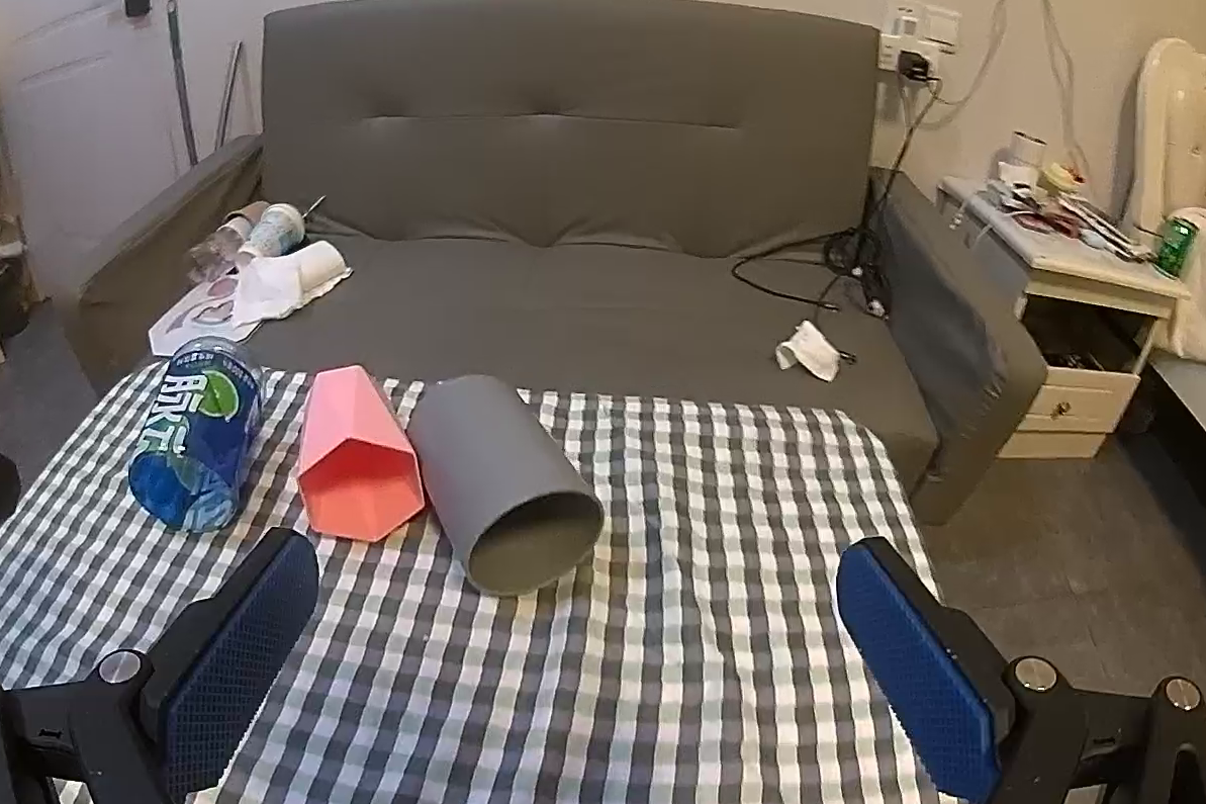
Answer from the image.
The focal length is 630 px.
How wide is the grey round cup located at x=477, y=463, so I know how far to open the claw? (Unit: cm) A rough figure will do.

7 centimetres

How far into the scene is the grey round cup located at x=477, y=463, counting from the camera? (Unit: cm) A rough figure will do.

28 centimetres

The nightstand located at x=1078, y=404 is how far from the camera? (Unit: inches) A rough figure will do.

39 inches

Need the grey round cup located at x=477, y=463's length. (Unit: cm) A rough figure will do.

12 centimetres

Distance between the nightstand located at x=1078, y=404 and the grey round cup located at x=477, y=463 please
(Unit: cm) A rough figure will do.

128 centimetres

